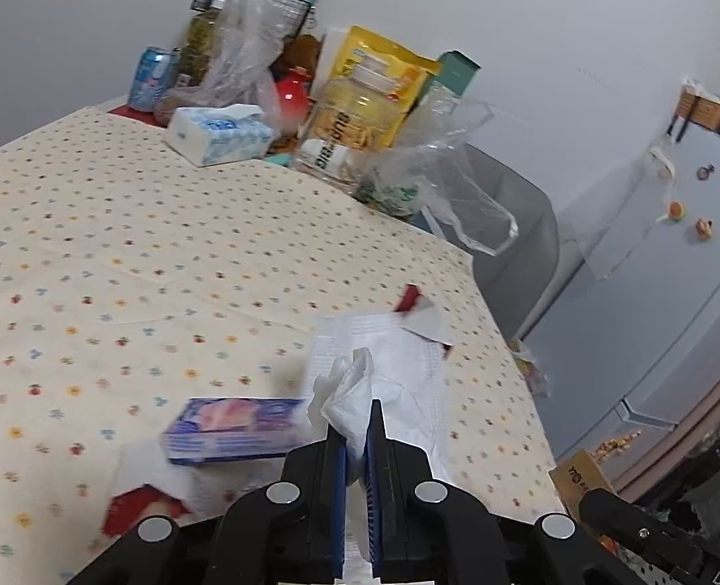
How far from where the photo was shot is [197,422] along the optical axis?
0.192m

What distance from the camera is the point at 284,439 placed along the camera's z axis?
18.4cm

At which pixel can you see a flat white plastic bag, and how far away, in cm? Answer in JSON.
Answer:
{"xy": [386, 350], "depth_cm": 24.5}

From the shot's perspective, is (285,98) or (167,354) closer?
(167,354)

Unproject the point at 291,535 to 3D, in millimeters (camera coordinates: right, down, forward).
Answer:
(-12, 44, 65)

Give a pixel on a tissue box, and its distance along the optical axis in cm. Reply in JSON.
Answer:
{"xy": [222, 133], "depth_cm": 49.6}

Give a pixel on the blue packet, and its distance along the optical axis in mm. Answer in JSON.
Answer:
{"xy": [235, 431], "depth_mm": 181}

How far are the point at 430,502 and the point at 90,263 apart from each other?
314 mm

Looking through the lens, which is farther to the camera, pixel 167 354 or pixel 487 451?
pixel 487 451

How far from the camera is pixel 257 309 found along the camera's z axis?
1.103 feet

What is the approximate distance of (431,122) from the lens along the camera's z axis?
20.72 inches

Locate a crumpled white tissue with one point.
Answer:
(349, 393)

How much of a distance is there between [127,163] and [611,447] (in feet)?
4.638

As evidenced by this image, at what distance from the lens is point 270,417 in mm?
198

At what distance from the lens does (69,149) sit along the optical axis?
1.287 feet

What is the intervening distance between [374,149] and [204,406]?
495 mm

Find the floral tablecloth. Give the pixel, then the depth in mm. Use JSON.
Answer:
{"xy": [17, 283], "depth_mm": 223}

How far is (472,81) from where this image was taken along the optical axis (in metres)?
0.985

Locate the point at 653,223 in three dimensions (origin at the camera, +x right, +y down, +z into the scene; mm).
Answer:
(887, -218, 1005)

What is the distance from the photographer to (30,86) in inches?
31.84

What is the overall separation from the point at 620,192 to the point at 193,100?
127.2 centimetres

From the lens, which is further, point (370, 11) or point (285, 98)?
point (370, 11)
